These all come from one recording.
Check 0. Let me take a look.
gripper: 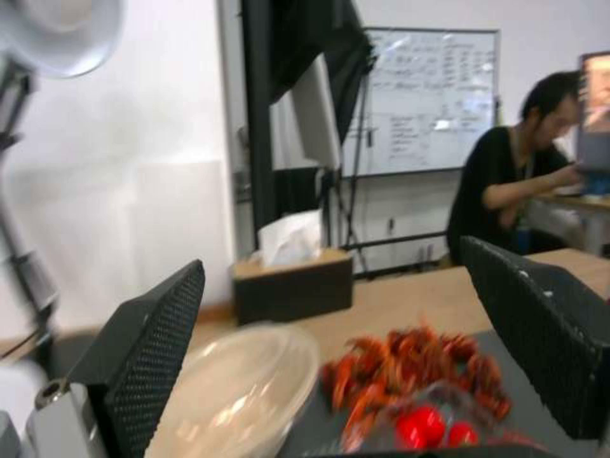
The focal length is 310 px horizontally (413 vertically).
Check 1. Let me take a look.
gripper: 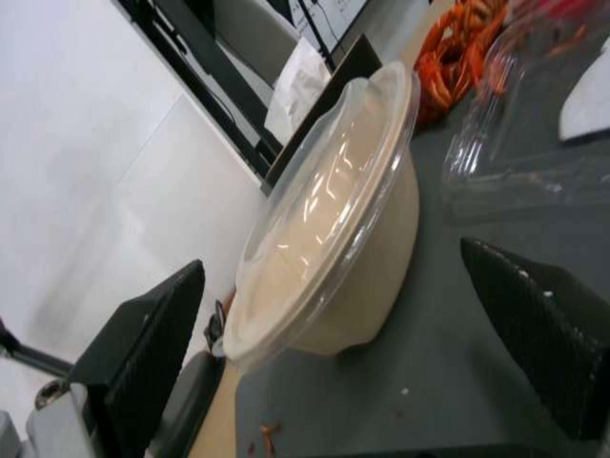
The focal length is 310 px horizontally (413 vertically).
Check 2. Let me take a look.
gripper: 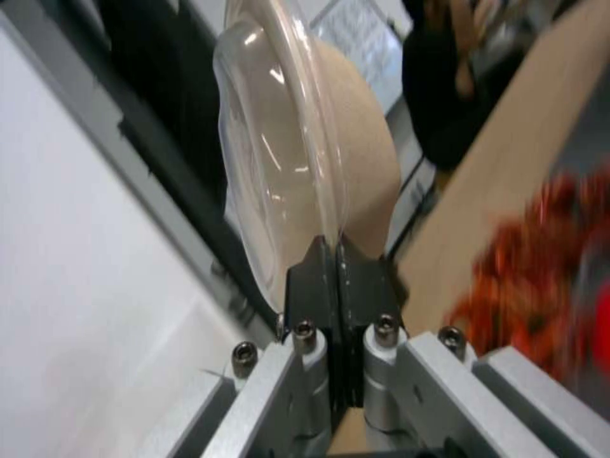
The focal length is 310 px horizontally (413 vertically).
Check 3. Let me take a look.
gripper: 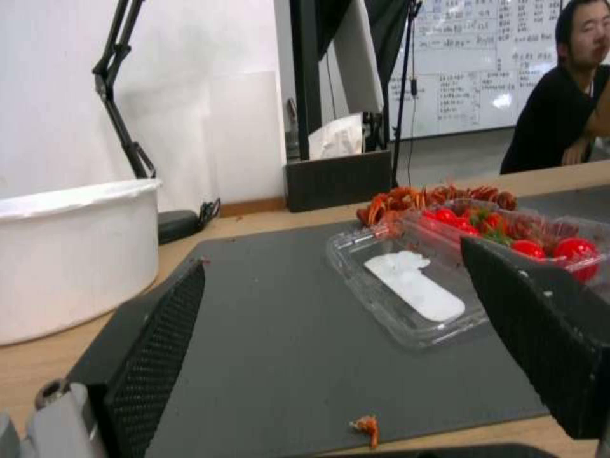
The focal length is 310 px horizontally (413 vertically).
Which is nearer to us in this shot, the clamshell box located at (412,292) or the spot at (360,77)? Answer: The nearer one is the clamshell box located at (412,292).
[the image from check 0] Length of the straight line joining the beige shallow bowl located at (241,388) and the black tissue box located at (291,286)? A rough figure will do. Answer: Looks like 0.2 m.
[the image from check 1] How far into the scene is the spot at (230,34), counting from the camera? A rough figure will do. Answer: It's about 1.2 m away.
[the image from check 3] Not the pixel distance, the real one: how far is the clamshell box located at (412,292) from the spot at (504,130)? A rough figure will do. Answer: Estimated: 2.9 m.
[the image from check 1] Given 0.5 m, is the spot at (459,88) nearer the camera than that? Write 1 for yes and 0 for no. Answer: 1
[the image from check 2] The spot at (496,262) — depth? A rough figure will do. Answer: That's 0.2 m.
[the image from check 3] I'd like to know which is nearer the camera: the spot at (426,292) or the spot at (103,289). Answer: The spot at (426,292) is nearer the lens.
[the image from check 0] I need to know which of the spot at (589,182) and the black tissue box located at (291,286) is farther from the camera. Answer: The spot at (589,182) is the more distant one.
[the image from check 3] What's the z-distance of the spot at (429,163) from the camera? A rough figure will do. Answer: 2.8 m or so.
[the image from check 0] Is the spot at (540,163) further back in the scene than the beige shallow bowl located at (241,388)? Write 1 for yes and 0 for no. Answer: 1
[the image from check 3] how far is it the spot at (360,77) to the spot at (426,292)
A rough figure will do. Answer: Straight line: 1.2 m.
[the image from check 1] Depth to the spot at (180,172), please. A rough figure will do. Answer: I'd say 0.5 m.
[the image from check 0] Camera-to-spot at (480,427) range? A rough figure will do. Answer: The camera is 0.3 m from the spot at (480,427).
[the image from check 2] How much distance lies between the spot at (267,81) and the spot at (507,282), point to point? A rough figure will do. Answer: Around 0.2 m.
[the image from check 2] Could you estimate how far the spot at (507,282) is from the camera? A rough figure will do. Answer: 0.2 m from the camera.
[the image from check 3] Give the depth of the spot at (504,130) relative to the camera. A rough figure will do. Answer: That's 2.6 m.
